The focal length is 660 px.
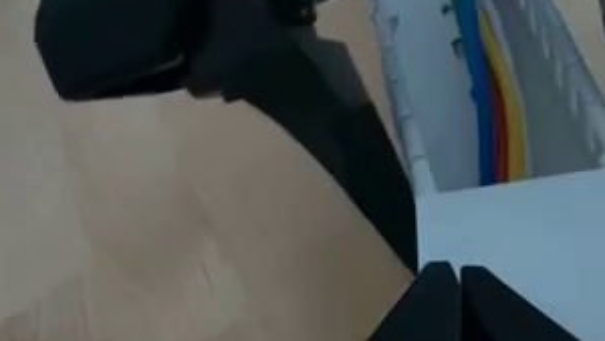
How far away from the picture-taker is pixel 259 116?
0.28 metres

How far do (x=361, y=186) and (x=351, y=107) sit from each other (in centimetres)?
2.1

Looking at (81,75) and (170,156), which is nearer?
(81,75)

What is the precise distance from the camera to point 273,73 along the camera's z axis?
16.5cm

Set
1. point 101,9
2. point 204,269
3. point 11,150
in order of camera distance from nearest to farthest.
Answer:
point 101,9, point 204,269, point 11,150

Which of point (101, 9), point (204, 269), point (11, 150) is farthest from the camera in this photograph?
point (11, 150)

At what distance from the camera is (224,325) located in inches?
8.78

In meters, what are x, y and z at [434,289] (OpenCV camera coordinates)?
(0.019, 0.017, 0.090)

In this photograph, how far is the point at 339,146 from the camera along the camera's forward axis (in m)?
0.17

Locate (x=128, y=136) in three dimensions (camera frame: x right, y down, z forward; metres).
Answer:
(-0.076, -0.015, 0.305)

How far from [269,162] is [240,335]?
0.07 m

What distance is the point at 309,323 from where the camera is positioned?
0.21m

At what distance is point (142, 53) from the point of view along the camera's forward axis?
16.6 cm

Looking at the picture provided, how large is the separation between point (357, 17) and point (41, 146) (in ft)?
0.53

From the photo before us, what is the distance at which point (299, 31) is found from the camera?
0.552 feet

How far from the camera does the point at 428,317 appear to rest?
8.0cm

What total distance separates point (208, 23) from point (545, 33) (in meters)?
0.09

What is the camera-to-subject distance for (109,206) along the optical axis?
11.08 inches

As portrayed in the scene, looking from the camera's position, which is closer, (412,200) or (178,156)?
(412,200)

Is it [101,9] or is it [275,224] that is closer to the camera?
[101,9]

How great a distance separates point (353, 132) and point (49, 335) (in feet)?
0.49

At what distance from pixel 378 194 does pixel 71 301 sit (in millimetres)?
142

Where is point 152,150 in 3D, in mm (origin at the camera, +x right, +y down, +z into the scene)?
(-63, -8, 293)
